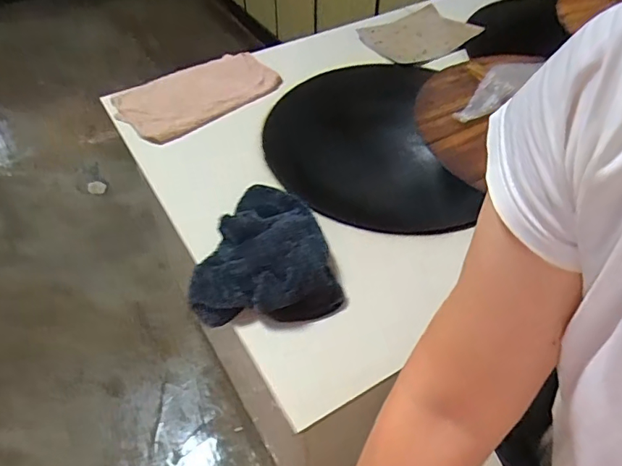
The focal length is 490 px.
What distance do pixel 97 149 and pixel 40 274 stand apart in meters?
0.587

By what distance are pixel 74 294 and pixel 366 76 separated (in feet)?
3.904

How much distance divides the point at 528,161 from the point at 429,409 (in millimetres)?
197

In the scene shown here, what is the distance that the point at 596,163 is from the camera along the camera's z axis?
0.227 meters

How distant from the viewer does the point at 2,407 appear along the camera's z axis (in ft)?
4.490

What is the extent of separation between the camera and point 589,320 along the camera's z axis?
27.6 cm

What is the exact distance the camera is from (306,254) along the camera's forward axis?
0.672 metres

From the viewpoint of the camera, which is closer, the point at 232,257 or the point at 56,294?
the point at 232,257

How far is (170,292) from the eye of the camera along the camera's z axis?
1.620 meters

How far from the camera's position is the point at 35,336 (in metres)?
1.654

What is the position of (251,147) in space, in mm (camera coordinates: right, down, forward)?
(-133, -192, 1106)

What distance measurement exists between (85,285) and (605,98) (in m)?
1.653

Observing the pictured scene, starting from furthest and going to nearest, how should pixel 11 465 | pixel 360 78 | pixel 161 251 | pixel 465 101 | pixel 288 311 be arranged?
pixel 161 251 > pixel 11 465 > pixel 360 78 > pixel 465 101 > pixel 288 311

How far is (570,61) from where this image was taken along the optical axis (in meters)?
0.253

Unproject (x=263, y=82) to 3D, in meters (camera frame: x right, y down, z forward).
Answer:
(-0.099, -0.313, 1.026)

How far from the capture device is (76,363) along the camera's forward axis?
4.762 feet

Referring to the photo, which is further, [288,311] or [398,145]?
[398,145]

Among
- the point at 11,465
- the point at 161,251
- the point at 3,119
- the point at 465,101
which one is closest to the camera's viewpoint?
the point at 465,101

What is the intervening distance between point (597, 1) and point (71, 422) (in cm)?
178.2

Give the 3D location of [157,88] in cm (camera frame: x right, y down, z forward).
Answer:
(-31.0, -29.1, 99.8)

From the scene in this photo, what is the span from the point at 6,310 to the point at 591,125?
1.873 meters

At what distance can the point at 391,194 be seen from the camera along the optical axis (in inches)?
37.72

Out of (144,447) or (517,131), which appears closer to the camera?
(517,131)
